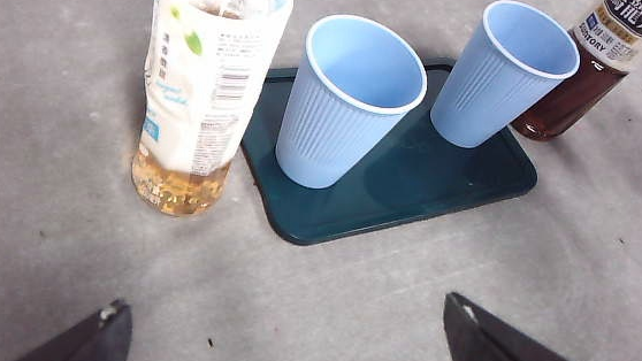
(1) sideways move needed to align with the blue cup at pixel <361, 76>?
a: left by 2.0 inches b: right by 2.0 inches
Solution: b
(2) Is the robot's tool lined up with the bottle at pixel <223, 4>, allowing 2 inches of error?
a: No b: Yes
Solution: a
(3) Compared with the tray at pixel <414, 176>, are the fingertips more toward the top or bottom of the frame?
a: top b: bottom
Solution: b
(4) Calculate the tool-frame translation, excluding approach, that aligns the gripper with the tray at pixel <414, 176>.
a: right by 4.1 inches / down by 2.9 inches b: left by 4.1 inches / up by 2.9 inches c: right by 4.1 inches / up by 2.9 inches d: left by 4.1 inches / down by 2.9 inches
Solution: a
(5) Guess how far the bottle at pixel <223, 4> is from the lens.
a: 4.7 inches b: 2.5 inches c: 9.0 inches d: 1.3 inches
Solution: c
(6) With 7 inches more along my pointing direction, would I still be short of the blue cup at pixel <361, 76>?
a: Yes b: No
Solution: a
